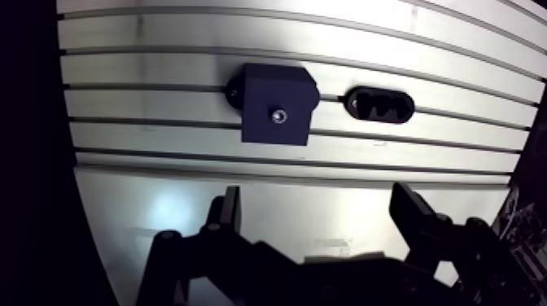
The scene depth at the dark block at column 277, row 105 is 33 centimeters.
In this image, the depth of the black holder at column 379, row 105 is roughly 37 centimeters.
Seen from the camera, the slotted table at column 163, row 155 lies further off than the spot at pixel column 397, row 65 by about 6 centimeters.
The range from the camera to the spot at pixel column 507, row 203 is 50 centimeters.
Measured in 3D, the distance from the slotted table at column 163, row 155 to the black holder at column 379, row 105 is 30 centimeters.
The picture puts the spot at pixel column 463, row 194 at a depth of 48 centimeters.
